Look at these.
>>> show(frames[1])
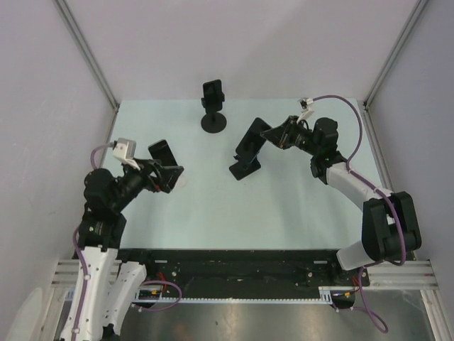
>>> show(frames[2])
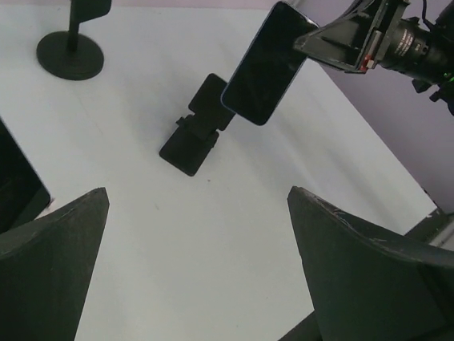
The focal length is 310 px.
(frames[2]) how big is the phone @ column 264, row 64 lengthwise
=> I'd put the phone @ column 264, row 64 at 141 millimeters.
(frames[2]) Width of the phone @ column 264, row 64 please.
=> My estimate is 69 millimeters.
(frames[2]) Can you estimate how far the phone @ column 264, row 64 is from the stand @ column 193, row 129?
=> approx 154 millimeters
